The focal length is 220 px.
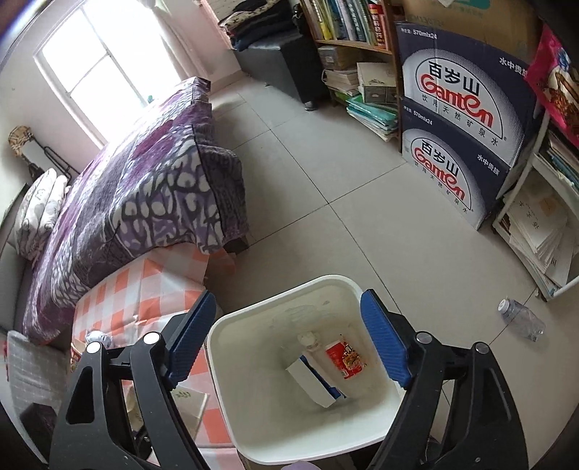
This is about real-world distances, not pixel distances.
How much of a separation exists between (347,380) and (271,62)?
128.0 centimetres

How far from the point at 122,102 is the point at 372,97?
2.463m

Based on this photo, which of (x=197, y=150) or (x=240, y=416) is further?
(x=197, y=150)

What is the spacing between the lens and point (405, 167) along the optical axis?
63.6cm

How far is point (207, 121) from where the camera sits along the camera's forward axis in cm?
60.9

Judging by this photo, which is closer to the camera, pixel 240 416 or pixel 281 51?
pixel 240 416

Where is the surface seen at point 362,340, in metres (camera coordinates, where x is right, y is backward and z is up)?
(0.145, -0.393, -0.207)

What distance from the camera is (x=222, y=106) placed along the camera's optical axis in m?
1.468

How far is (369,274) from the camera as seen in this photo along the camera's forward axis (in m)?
0.514

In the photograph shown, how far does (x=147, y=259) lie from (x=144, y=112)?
1.312 meters

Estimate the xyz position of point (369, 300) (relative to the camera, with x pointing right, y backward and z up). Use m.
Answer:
(0.038, -0.100, -0.031)

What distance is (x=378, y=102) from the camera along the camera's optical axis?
0.589 metres

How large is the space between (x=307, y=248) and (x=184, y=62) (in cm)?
209.4

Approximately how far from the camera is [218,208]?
465mm

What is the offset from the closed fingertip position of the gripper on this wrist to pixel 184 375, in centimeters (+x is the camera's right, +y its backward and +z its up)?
(-4.1, 6.3, -1.7)

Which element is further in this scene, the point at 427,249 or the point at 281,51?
the point at 281,51

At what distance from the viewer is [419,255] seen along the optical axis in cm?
49.1

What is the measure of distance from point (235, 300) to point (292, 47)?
97.8 cm

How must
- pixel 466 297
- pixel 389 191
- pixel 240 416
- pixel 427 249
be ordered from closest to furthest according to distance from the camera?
pixel 240 416, pixel 466 297, pixel 427 249, pixel 389 191

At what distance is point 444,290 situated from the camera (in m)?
0.427

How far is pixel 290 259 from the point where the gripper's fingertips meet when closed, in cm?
47.9

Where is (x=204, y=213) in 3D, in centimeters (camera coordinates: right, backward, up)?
(-17.7, -43.8, 4.8)

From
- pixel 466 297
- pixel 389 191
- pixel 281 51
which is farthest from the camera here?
pixel 281 51

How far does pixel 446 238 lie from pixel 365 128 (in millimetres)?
555

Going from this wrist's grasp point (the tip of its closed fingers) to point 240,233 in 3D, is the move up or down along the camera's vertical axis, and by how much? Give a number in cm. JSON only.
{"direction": "up", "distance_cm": 4.3}

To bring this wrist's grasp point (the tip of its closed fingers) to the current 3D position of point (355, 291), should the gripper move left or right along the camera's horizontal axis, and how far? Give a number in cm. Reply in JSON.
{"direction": "right", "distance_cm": 7.7}

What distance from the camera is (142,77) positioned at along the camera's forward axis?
4.752 ft
